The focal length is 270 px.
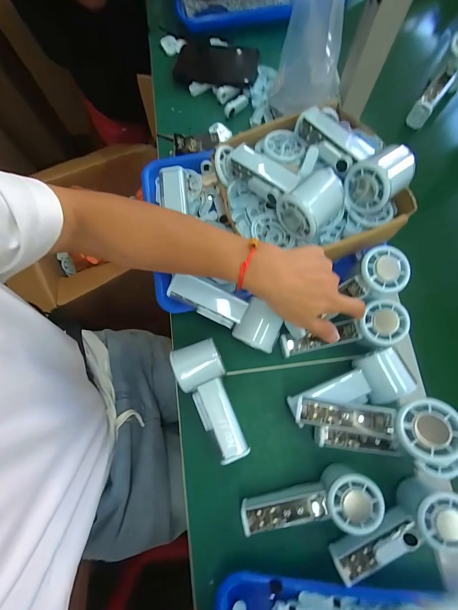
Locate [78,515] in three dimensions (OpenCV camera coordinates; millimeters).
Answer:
(-146, 206, 246)

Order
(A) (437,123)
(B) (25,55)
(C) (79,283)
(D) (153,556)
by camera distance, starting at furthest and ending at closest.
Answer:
(B) (25,55) > (D) (153,556) > (C) (79,283) > (A) (437,123)

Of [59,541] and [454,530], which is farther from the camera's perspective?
[454,530]

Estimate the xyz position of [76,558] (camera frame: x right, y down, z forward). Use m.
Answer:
(-0.140, 0.236, 0.231)

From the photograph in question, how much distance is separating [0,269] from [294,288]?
245mm

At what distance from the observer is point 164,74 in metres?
0.530

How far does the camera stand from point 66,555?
0.219 m

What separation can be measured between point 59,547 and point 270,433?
0.801 feet

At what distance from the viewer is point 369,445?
0.300 meters

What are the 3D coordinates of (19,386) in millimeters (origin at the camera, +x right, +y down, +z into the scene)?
(-172, 69, 219)

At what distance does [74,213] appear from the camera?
0.253 m

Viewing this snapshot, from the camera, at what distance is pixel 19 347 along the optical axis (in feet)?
0.755

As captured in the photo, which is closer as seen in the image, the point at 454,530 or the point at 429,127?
the point at 454,530

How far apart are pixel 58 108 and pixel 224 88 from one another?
106.5 cm

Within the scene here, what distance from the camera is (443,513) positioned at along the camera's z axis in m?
0.253

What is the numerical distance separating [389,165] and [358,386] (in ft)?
0.864

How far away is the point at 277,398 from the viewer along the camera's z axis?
359mm

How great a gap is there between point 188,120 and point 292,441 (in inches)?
22.71

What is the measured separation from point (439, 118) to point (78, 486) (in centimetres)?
85.6

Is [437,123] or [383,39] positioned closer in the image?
[383,39]

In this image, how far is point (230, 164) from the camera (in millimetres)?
365

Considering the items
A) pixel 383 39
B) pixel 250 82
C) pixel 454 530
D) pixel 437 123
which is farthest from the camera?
pixel 437 123

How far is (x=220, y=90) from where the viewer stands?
1.617 ft
